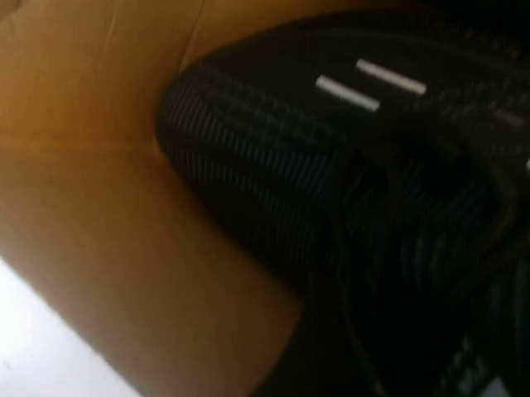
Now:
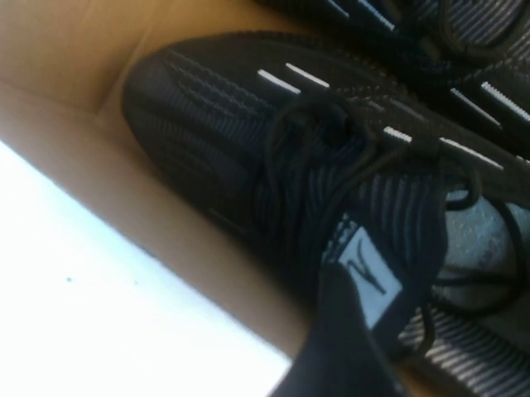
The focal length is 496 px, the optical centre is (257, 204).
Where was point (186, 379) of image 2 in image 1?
out of view
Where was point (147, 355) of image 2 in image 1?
out of view
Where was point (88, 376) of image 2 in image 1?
out of view
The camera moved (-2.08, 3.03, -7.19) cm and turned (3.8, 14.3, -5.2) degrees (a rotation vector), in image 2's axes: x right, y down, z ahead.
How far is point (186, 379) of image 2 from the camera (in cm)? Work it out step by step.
In image 1: out of view, so can't triangulate
Depth by eye: about 30.4 cm
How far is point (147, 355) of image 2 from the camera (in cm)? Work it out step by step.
In image 1: out of view, so can't triangulate
Depth by eye: about 31.3 cm
